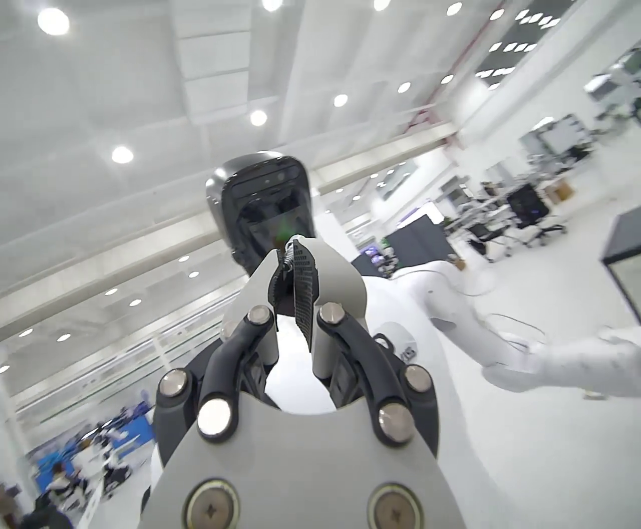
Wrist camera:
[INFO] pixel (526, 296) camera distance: 251 centimeters
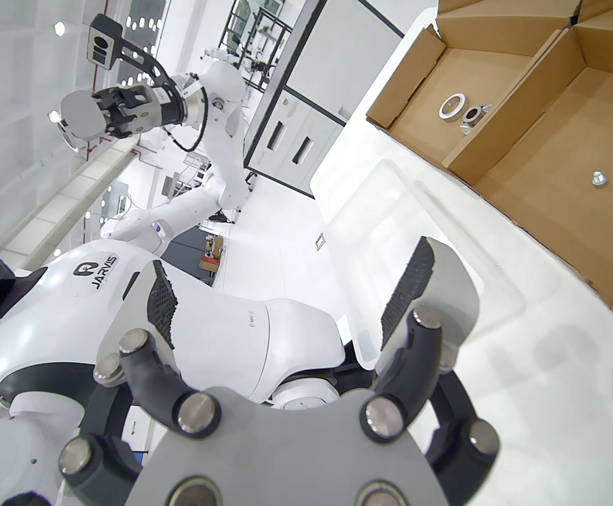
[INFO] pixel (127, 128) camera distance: 33 centimeters
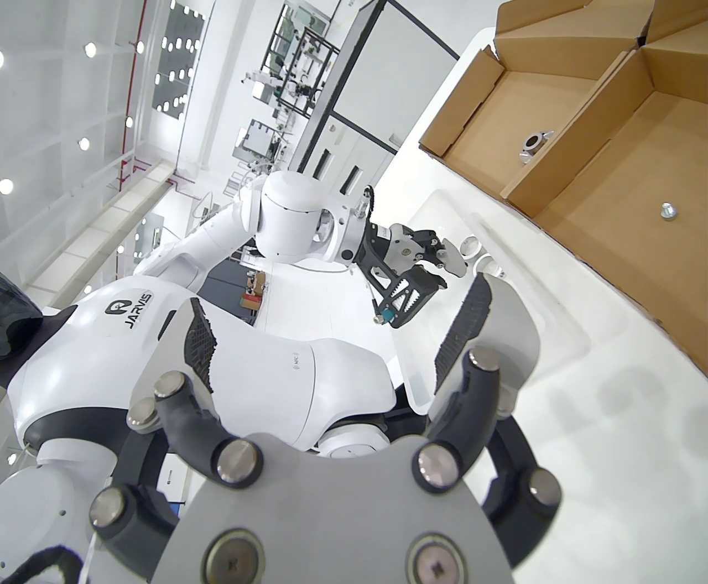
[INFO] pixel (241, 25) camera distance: 449 centimeters
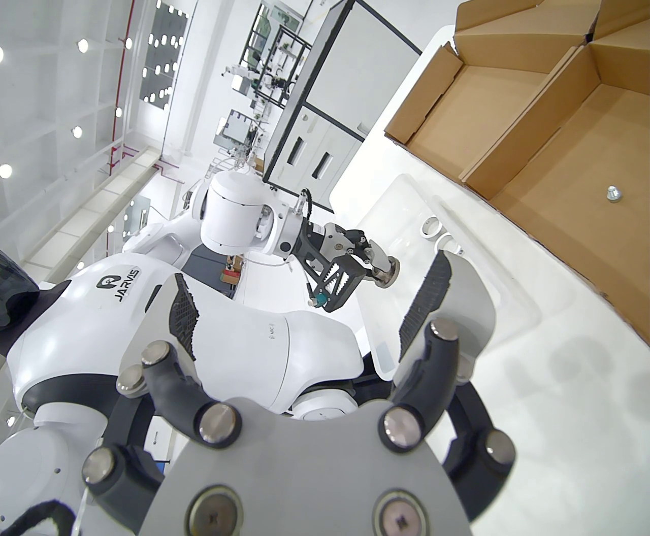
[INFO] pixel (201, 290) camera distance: 52 centimeters
